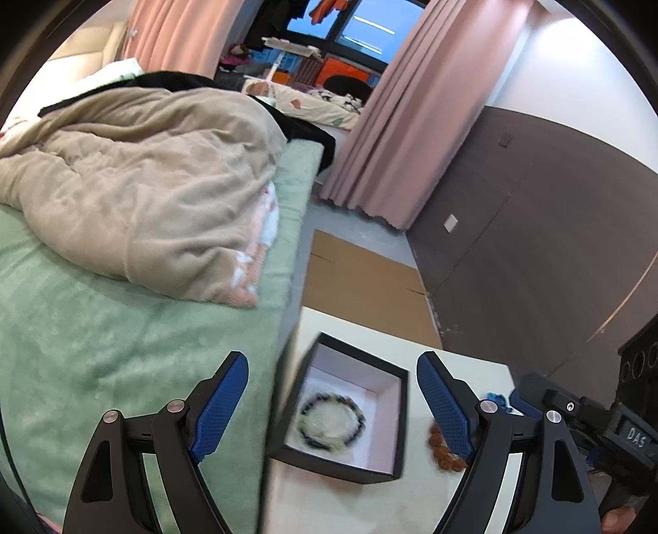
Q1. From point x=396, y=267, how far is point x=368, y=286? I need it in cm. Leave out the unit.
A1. 34.3

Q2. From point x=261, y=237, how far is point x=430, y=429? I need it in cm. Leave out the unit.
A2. 37.3

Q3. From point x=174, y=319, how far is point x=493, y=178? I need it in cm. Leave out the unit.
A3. 143.4

